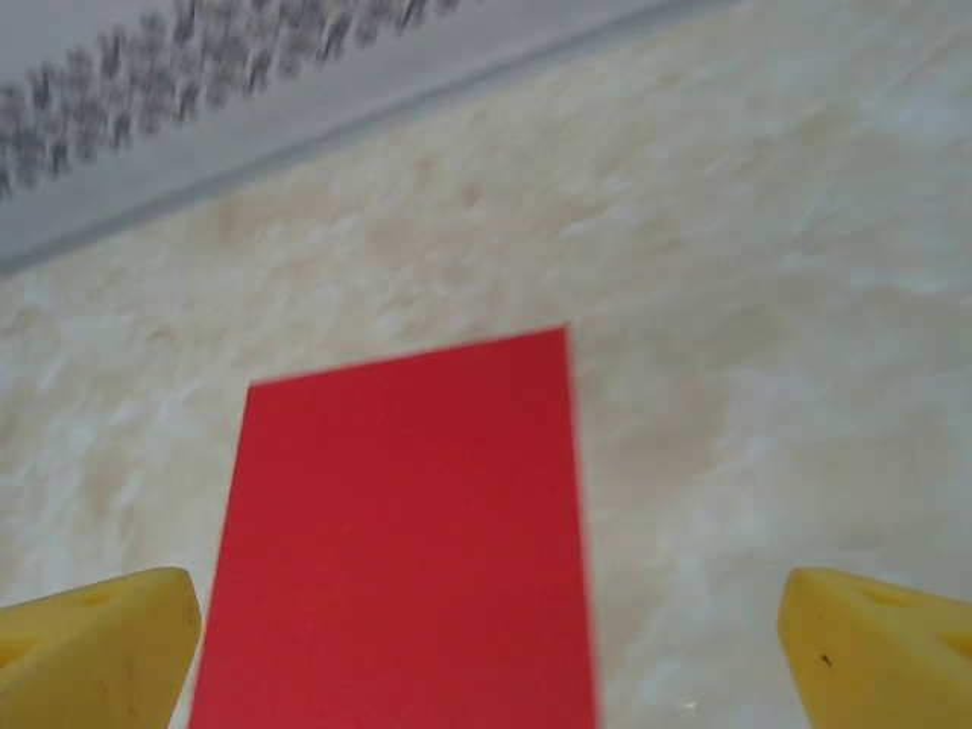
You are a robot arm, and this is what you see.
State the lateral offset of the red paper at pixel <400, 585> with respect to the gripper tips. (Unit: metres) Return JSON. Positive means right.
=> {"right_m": -0.038}
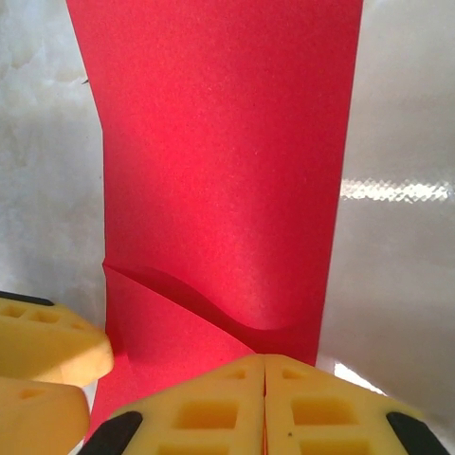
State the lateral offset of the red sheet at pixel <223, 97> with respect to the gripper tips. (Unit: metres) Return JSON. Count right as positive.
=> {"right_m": -0.012}
